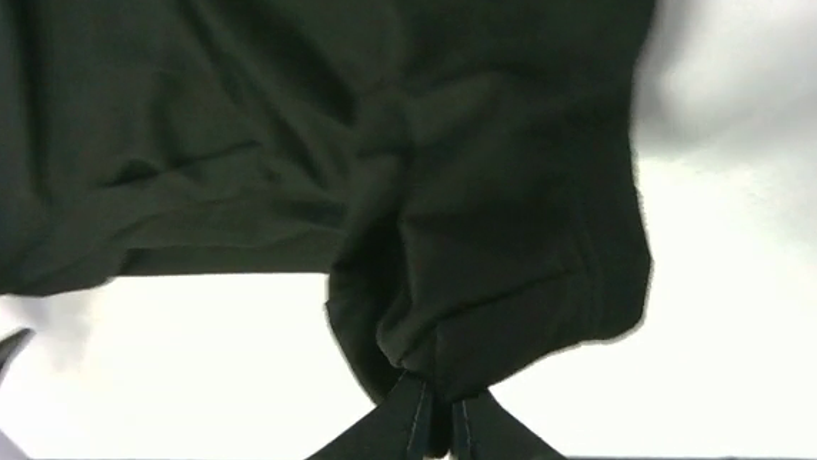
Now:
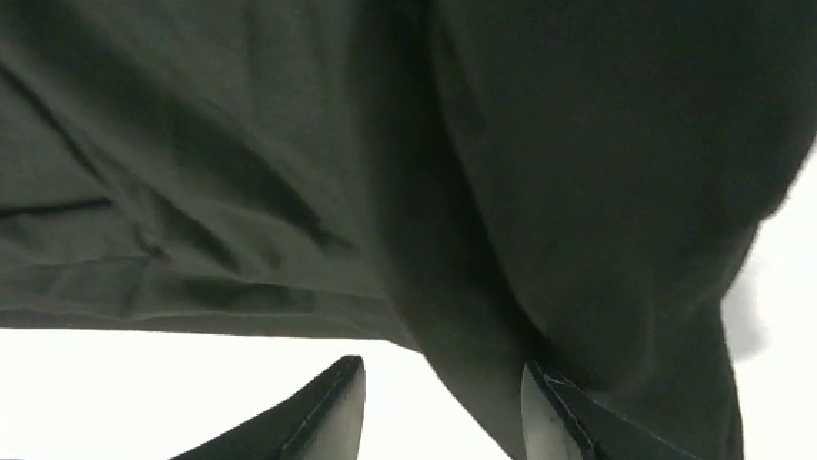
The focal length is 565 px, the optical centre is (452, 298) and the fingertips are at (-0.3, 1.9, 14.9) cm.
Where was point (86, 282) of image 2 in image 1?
[230, 213]
